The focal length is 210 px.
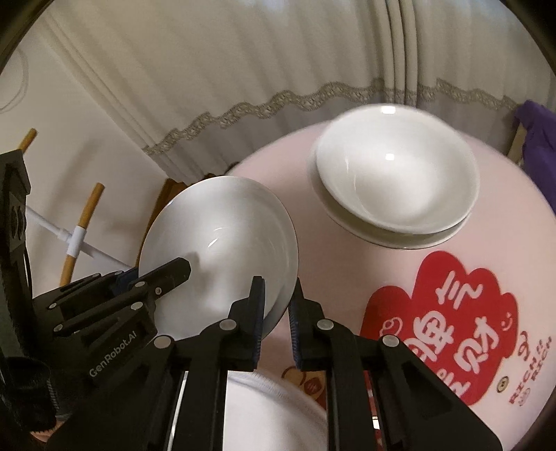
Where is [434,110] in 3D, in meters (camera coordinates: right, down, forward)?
(0.631, -0.461, 0.570)

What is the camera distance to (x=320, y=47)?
0.486m

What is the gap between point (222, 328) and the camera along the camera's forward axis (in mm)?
76

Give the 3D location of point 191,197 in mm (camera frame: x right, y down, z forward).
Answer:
(-67, -25, 165)

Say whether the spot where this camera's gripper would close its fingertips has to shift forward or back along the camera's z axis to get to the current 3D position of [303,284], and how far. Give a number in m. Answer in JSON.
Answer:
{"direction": "forward", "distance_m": 0.027}

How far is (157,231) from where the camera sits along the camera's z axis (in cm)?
15.4

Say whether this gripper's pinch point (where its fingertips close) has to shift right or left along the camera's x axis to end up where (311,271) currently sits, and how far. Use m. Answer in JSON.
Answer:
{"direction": "right", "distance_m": 0.027}

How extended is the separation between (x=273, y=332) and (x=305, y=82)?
0.764 metres

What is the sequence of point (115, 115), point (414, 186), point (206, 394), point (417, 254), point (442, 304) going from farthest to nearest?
point (115, 115) → point (414, 186) → point (417, 254) → point (442, 304) → point (206, 394)

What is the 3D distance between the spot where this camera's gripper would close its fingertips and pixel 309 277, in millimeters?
38

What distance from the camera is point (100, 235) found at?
2.803 feet

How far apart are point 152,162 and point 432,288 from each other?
4.546ft

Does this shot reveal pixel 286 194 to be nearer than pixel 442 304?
No

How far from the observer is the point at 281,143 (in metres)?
0.234

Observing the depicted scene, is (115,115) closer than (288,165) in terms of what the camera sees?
No

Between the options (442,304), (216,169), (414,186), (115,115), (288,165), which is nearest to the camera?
(442,304)

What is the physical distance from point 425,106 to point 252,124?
0.716 meters

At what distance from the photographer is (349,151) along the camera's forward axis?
19.5cm

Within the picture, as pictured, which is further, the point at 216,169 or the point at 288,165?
the point at 216,169

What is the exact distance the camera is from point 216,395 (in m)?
0.046

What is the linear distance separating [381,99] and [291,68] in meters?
0.347

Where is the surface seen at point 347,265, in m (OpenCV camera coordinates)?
(0.054, 0.028, 0.151)

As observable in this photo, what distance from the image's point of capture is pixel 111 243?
3.046 ft

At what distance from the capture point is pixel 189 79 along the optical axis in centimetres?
61.6

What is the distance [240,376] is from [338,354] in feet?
0.336

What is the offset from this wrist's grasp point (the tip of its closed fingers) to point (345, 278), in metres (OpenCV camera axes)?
(0.051, 0.000, 0.019)

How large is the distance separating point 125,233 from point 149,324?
3.987 feet
